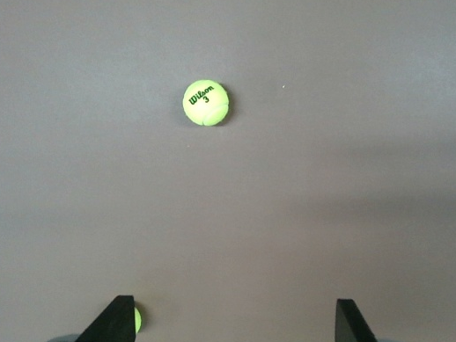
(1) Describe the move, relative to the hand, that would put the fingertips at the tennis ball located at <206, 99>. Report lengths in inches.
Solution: To touch the tennis ball located at <206, 99>, the robot must shift its gripper 2.5 in left, 6.4 in up and 13.6 in forward.
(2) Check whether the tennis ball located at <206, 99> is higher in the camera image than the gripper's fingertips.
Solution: Yes.
